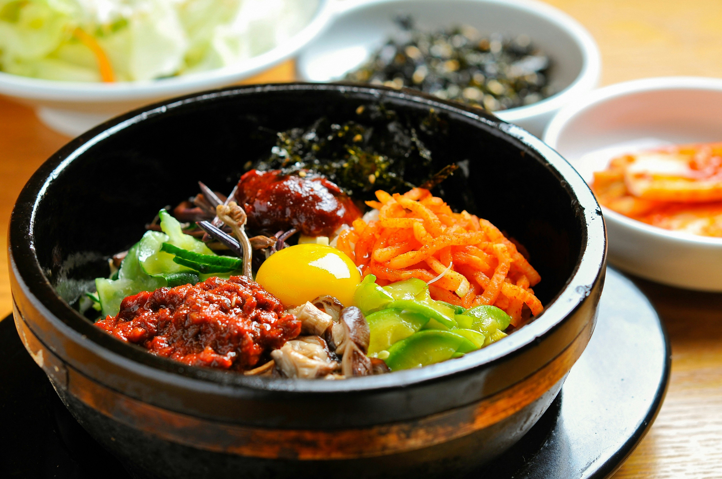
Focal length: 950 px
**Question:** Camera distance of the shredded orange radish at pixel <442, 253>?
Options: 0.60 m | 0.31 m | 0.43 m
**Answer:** 0.31 m

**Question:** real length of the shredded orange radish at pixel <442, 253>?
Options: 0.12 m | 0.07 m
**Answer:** 0.07 m

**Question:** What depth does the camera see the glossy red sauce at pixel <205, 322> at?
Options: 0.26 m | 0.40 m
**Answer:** 0.26 m

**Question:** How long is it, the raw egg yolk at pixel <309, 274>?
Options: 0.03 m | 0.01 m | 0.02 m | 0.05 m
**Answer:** 0.03 m

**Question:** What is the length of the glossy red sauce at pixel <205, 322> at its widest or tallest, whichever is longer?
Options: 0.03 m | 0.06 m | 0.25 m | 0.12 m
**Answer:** 0.06 m

